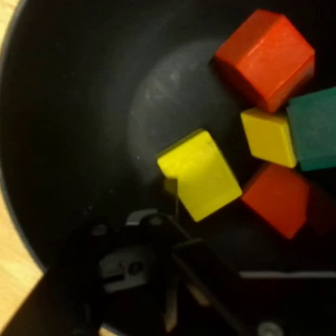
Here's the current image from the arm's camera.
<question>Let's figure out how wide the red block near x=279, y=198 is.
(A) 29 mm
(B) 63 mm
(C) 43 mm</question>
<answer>A</answer>
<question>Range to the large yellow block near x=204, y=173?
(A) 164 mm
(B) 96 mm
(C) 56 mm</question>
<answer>A</answer>
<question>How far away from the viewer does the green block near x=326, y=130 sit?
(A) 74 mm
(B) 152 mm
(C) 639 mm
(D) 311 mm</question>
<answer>B</answer>
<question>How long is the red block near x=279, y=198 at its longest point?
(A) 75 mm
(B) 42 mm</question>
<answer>B</answer>
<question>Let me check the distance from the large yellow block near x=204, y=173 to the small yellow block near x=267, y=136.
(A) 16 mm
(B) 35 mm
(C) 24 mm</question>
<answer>B</answer>
